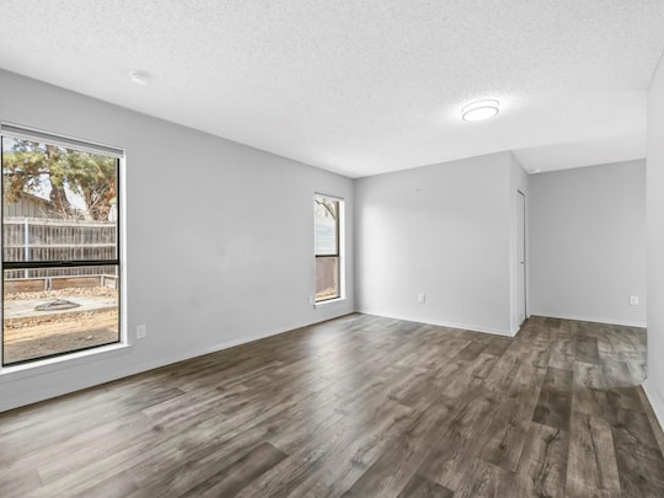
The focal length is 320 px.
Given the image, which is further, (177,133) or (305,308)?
(305,308)

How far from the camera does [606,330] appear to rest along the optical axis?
15.8 feet

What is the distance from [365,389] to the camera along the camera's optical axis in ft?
8.95

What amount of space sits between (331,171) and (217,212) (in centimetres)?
238

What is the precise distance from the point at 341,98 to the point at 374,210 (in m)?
3.07

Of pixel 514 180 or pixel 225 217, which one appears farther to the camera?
pixel 514 180

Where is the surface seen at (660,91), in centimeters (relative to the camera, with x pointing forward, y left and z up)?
(237, -224, 107)

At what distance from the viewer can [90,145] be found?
2672 mm

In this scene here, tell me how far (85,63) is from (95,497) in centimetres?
264

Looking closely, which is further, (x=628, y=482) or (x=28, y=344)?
(x=28, y=344)

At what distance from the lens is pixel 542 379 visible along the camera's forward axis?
3.00 m

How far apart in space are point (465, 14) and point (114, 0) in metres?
1.87

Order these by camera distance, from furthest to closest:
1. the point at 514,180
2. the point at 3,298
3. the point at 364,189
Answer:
the point at 364,189 → the point at 514,180 → the point at 3,298

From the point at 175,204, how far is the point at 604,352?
4.95 metres

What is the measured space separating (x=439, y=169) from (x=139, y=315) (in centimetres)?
442

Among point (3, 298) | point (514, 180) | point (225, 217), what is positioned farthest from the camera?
point (514, 180)

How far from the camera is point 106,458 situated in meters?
1.74

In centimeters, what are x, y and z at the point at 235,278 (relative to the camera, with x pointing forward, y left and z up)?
(383, 117, -36)

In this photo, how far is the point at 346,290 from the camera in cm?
578

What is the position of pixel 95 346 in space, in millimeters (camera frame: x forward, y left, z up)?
(2745, 2112, -865)

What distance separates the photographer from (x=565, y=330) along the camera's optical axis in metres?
4.79

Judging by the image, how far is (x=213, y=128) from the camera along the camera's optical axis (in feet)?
11.1

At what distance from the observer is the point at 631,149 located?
177 inches
